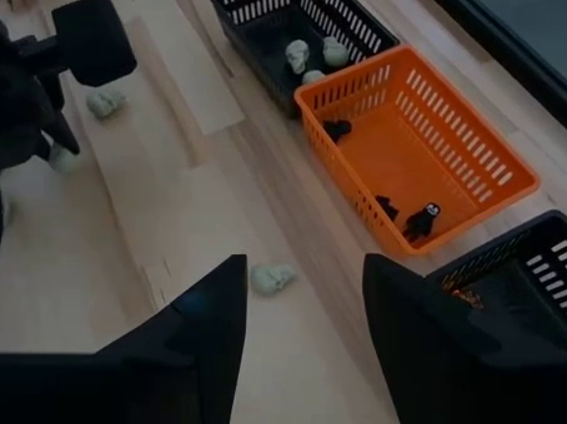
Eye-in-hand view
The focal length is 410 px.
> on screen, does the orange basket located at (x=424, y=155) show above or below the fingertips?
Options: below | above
above
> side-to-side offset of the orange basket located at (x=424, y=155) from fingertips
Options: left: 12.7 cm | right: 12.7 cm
right: 12.7 cm
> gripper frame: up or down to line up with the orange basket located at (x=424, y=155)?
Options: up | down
down
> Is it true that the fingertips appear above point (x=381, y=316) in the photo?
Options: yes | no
yes
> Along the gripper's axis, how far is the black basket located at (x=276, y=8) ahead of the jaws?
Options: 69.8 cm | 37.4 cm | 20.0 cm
37.4 cm
